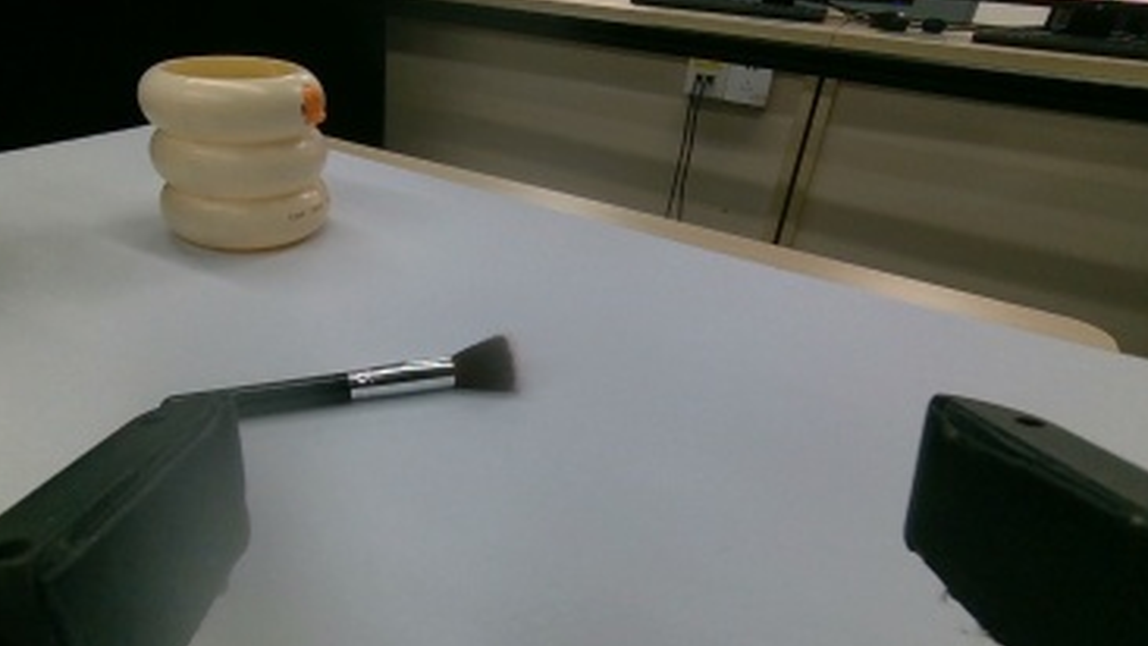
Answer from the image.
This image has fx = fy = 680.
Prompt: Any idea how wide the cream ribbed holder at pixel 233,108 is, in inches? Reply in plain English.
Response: The cream ribbed holder at pixel 233,108 measures 3.8in across.

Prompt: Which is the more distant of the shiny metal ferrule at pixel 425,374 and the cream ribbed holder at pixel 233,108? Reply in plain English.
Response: As for the shiny metal ferrule at pixel 425,374 and the cream ribbed holder at pixel 233,108, the farther away is the cream ribbed holder.

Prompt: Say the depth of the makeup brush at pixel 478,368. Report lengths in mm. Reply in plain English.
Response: The depth of the makeup brush at pixel 478,368 is 302mm.

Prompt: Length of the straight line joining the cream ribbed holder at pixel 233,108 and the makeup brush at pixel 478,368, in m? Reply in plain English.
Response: The cream ribbed holder at pixel 233,108 and the makeup brush at pixel 478,368 are 0.205m apart.

